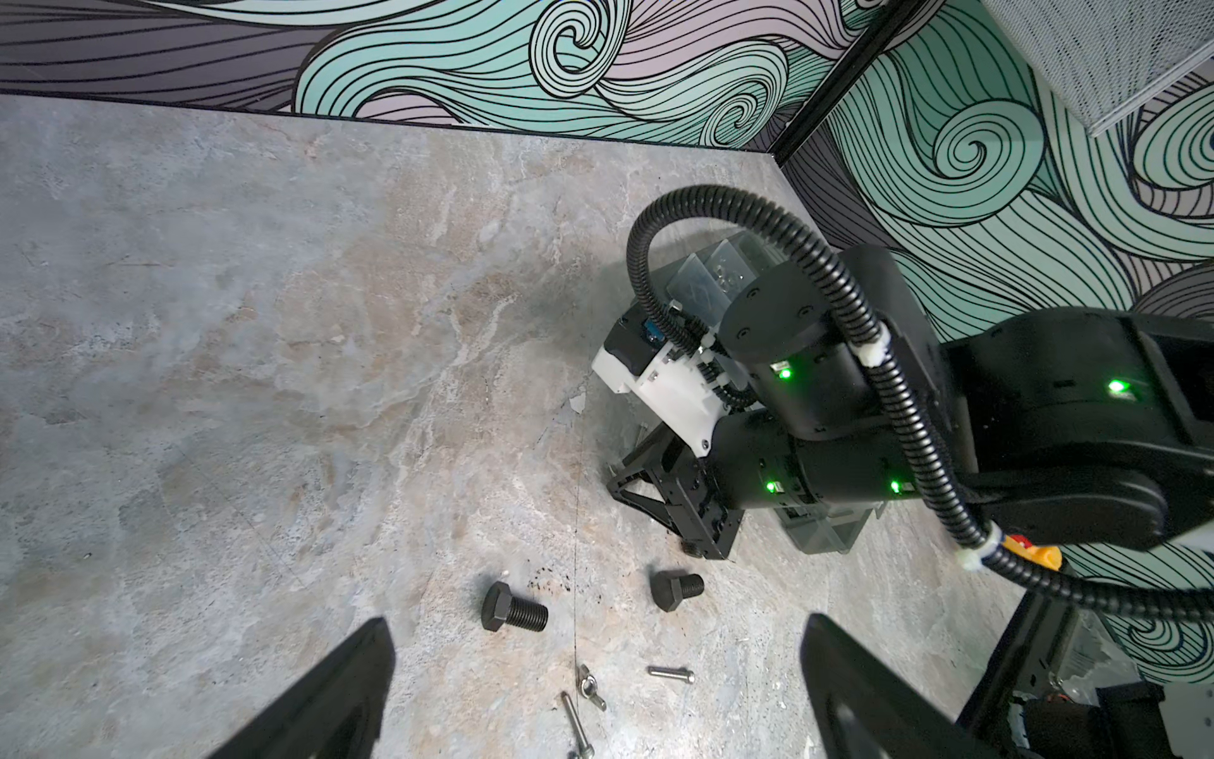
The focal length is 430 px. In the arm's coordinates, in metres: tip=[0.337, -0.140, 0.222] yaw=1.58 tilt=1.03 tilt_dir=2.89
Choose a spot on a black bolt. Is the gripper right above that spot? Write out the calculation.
Black bolt: pixel (503, 610)
Spot straight below the gripper: (465, 637)
Gap right in the image ≈ 0.018 m
Gap up in the image ≈ 0.014 m
Image right, in the arm's axes = (cos(yaw), sin(yaw)) = (cos(1.58), sin(1.58)) = (-0.009, 1.000)
Image up, in the arm's axes = (-sin(yaw), cos(yaw)) = (-1.000, -0.009)
Move = gap right · image right + gap up · image up = 0.018 · (-0.009, 1.000) + 0.014 · (-1.000, -0.009) = (-0.014, 0.018) m
New position = tip + move = (0.337, -0.140) + (-0.014, 0.018) = (0.323, -0.122) m
Length of the move = √((-0.014)² + 0.018²) = 0.023 m
Lined up (within 0.02 m)? 0.023 ≥ 0.02, so no
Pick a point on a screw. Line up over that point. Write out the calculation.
Screw: pixel (685, 675)
Spot straight below the gripper: (465, 637)
Gap right in the image ≈ 0.160 m
Gap up in the image ≈ -0.023 m
Image right, in the arm's axes = (cos(yaw), sin(yaw)) = (cos(1.58), sin(1.58)) = (-0.009, 1.000)
Image up, in the arm's axes = (-sin(yaw), cos(yaw)) = (-1.000, -0.009)
Move = gap right · image right + gap up · image up = 0.160 · (-0.009, 1.000) + (-0.023) · (-1.000, -0.009) = (0.022, 0.160) m
New position = tip + move = (0.337, -0.140) + (0.022, 0.160) = (0.359, 0.020) m
Length of the move = √(0.022² + 0.160²) = 0.162 m
Lined up to begin with (within 0.02 m)? 0.162 ≥ 0.02, so no
